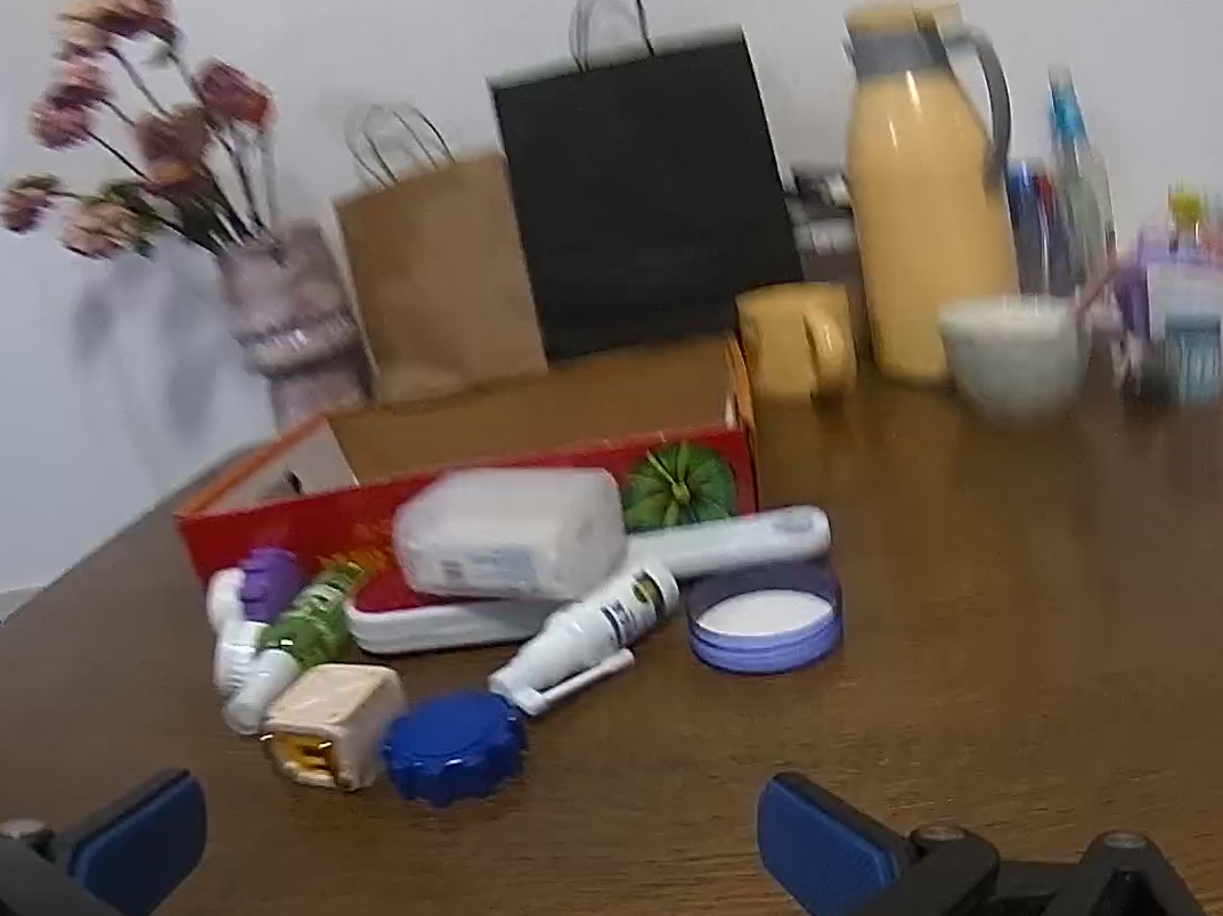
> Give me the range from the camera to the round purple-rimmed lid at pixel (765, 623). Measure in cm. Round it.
34cm.
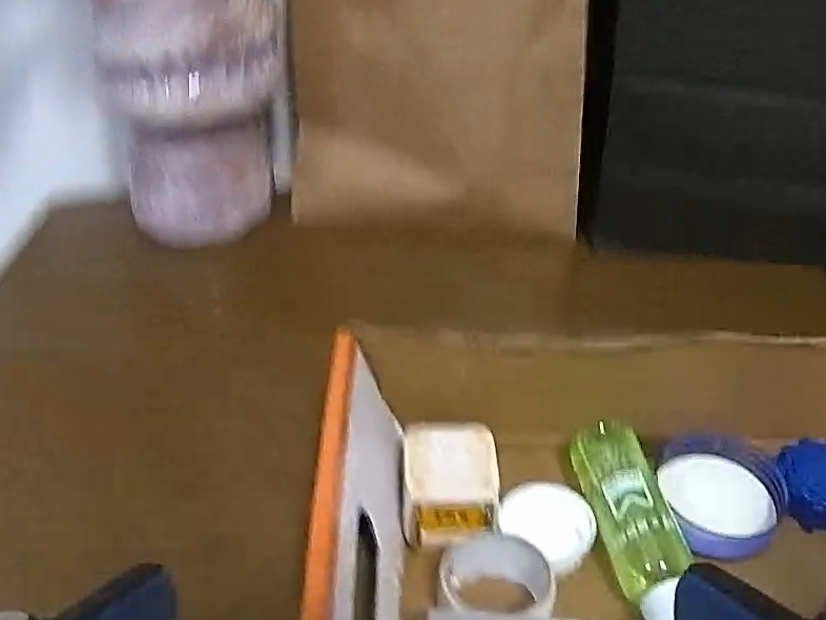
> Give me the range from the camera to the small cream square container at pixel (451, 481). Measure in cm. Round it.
32cm.
